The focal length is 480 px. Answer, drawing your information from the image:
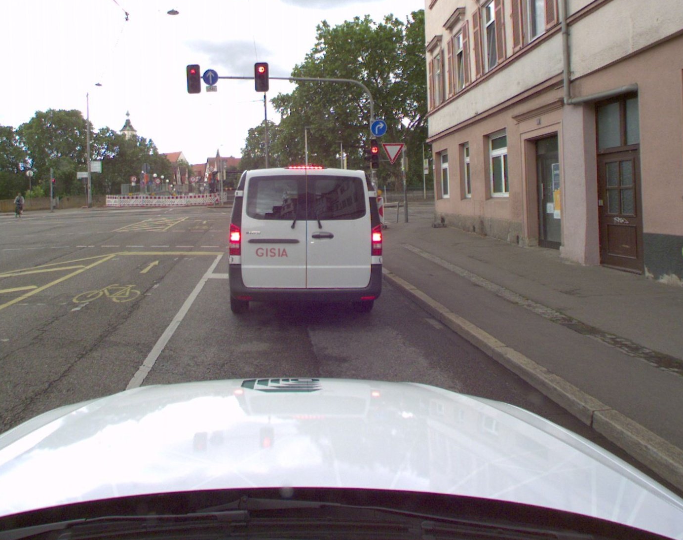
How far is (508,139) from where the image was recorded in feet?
41.4

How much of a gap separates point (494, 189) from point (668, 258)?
22.5 feet

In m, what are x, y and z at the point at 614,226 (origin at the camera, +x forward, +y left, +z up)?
(9.43, -4.82, 0.85)

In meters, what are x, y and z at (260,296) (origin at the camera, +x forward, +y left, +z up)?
(5.50, 0.96, -0.28)

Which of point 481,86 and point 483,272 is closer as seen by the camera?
point 483,272

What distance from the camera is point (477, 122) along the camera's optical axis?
14514mm

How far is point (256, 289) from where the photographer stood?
552cm

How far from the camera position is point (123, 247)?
12.4m

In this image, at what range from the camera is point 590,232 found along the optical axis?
32.0ft

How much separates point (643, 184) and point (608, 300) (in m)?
2.46

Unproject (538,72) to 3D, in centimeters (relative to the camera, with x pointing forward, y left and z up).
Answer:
(1081, -429, 436)

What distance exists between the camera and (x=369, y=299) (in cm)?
571

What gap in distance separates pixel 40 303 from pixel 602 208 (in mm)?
9797

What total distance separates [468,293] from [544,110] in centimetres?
554

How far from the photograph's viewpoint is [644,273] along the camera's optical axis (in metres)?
8.65

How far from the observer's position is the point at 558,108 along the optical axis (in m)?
10.2

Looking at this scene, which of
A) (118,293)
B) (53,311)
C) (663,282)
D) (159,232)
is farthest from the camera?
(159,232)

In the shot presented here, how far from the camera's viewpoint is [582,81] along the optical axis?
30.6 feet

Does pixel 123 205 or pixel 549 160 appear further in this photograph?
pixel 123 205

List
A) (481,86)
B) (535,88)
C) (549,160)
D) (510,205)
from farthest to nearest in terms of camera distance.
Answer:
1. (481,86)
2. (510,205)
3. (549,160)
4. (535,88)

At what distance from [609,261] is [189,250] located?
927cm

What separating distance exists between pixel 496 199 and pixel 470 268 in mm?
5126

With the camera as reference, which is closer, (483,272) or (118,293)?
(118,293)
